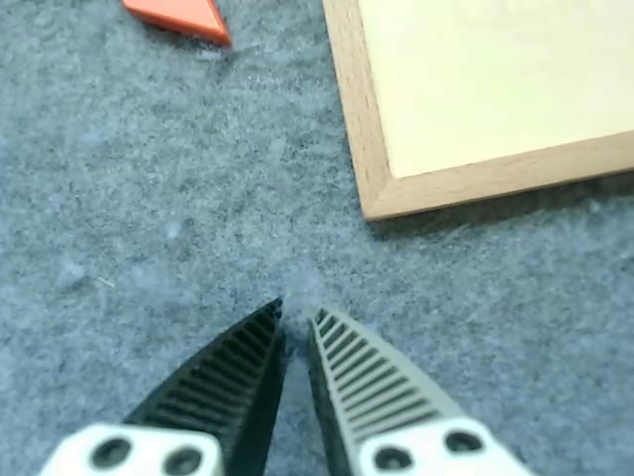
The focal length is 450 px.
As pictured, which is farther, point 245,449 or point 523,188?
point 523,188

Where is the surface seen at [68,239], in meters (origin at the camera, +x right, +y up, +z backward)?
(-0.079, -0.001, -0.143)

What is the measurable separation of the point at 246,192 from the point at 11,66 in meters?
0.092

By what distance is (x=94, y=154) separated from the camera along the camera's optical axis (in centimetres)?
14.4

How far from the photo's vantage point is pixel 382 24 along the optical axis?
0.133 metres

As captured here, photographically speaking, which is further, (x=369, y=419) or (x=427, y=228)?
(x=427, y=228)

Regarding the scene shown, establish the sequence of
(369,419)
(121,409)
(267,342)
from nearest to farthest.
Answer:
(369,419)
(267,342)
(121,409)

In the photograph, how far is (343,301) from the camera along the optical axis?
0.432 ft

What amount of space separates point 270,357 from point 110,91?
0.330 ft

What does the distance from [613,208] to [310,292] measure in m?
0.088

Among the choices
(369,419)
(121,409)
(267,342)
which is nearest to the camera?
(369,419)

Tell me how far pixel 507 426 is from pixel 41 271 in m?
0.148

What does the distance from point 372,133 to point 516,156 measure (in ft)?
0.132

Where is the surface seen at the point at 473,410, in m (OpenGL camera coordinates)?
(0.044, -0.048, -0.126)

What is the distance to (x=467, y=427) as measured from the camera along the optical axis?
74mm

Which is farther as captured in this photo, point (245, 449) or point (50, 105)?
point (50, 105)

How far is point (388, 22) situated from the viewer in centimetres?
13.3

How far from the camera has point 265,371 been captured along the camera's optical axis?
10.2cm

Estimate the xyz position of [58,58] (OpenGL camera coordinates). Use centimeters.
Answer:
(-8.5, 5.9, -14.7)

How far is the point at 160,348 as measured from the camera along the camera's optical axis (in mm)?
138

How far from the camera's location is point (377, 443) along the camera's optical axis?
71mm

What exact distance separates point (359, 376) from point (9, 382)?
12.0 cm

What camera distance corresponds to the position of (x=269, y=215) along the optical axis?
13.6 centimetres
